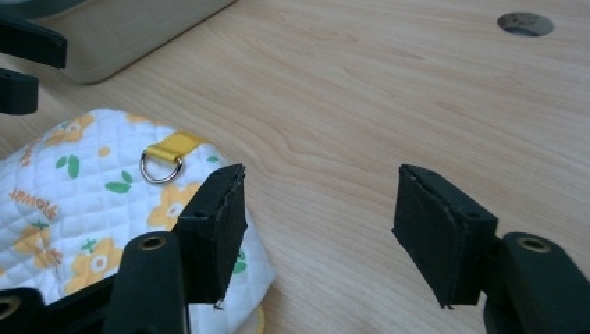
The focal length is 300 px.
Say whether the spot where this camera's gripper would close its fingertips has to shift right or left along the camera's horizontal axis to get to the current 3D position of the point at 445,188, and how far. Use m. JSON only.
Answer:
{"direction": "right", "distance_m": 0.032}

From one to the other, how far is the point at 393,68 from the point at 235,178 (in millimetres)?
238

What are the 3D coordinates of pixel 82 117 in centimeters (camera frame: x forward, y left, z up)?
(18.8, 13.3, 3.1)

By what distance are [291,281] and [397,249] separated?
0.209 feet

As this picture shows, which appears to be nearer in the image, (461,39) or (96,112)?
(96,112)

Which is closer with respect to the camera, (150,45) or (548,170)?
(548,170)

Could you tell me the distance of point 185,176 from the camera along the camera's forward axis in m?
0.159

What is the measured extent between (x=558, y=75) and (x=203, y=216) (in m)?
0.315

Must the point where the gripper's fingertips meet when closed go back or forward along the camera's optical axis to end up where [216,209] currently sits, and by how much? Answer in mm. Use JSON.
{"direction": "back", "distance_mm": 39}

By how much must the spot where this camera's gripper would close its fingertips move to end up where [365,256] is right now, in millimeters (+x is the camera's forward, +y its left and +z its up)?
(62, -32, -46)

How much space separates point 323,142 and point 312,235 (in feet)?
0.254

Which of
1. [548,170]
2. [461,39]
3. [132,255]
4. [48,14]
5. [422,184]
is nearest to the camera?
[132,255]

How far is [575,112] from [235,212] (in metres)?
0.272

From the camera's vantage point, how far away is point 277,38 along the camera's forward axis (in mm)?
336

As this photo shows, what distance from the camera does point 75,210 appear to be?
0.157m

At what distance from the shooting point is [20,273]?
163mm

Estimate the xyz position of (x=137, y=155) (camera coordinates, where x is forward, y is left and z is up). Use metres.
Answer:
(0.167, 0.087, 0.006)

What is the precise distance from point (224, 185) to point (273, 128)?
0.167 metres

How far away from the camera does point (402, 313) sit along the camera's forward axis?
15.5 cm

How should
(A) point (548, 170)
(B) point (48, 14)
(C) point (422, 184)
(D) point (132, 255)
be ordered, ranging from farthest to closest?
(B) point (48, 14) > (A) point (548, 170) > (C) point (422, 184) > (D) point (132, 255)

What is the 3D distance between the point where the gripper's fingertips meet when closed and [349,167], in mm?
108

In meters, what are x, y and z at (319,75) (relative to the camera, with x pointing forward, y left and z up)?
(0.285, -0.023, 0.086)

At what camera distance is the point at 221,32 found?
359 mm

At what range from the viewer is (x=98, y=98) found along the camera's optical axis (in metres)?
0.303

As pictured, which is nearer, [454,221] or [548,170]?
[454,221]

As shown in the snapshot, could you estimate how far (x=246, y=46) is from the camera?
1.089ft

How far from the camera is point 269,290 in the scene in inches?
6.65
